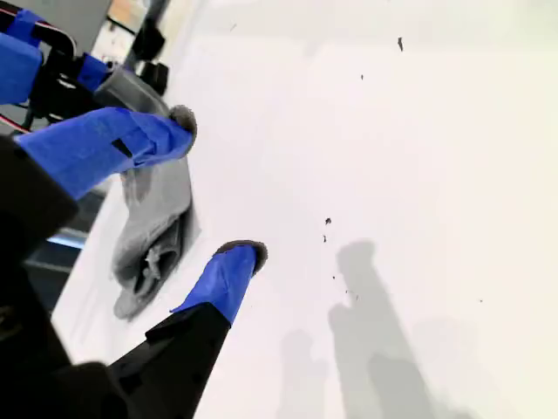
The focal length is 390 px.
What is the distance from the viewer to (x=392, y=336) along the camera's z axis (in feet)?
0.457

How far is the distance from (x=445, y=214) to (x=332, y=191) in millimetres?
63

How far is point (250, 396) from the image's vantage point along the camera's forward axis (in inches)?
7.33

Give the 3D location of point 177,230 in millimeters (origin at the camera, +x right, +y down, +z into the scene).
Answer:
(-84, 17, 317)

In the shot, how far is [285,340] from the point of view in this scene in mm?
181

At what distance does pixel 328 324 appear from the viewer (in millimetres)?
164

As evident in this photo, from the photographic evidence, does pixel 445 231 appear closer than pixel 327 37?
Yes

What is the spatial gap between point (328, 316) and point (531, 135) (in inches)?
3.91

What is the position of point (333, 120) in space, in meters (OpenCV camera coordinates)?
(0.028, -0.047, 0.212)

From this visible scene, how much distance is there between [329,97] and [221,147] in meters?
0.124

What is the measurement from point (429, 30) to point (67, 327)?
0.552m

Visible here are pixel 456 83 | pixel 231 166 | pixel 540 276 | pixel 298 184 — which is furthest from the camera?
pixel 231 166

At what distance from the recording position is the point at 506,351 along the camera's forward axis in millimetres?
110

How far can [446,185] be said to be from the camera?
0.143 m

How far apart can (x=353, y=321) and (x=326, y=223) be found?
0.164ft

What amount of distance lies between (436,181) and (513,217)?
32mm

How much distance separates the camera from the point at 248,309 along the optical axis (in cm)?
21.2

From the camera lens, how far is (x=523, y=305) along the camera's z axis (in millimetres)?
111

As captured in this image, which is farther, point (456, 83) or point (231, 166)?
point (231, 166)

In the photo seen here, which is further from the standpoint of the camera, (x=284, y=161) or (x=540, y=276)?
(x=284, y=161)

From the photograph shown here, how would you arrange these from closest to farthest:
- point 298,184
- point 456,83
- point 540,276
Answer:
point 540,276, point 456,83, point 298,184

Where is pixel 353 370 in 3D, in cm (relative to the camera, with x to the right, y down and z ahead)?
(2.6, 6.0, 14.7)

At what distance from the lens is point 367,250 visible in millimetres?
162
